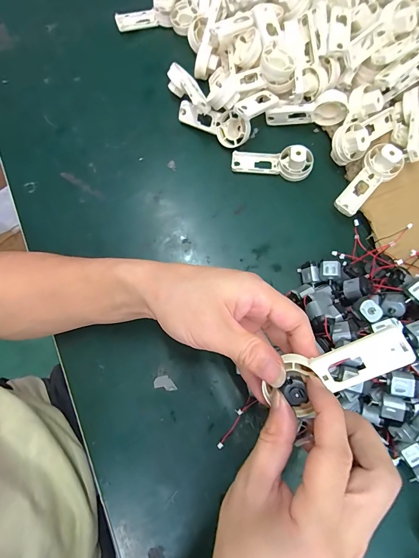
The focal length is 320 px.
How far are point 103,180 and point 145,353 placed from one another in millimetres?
216

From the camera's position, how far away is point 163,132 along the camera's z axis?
1.325 feet

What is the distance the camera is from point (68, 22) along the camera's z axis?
465 mm

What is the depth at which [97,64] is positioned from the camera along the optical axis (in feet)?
1.434

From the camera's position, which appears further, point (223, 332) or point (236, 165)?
point (236, 165)

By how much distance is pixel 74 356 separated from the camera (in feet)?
1.047

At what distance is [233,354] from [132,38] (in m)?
0.483

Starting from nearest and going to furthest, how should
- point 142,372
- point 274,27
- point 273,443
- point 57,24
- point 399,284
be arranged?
1. point 273,443
2. point 399,284
3. point 142,372
4. point 274,27
5. point 57,24

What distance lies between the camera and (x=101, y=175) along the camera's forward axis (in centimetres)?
38.8

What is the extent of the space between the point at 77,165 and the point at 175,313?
279 mm

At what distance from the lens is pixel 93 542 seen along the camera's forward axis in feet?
1.150

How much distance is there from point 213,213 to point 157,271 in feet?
0.527

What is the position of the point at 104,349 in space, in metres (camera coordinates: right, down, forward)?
(-0.108, 0.072, 0.324)

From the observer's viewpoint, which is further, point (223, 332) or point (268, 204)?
point (268, 204)

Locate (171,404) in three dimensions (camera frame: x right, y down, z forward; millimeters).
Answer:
(-37, 124, 310)

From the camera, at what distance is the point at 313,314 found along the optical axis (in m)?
0.276

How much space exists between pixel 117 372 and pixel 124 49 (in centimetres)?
44.3

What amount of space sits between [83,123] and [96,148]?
4.7cm

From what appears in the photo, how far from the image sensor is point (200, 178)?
1.252 feet

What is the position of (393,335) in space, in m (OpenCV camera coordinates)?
(0.109, 0.033, 0.186)

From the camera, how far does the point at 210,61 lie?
40.2 cm

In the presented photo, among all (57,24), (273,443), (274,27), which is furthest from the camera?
(57,24)

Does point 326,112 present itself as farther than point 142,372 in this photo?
Yes
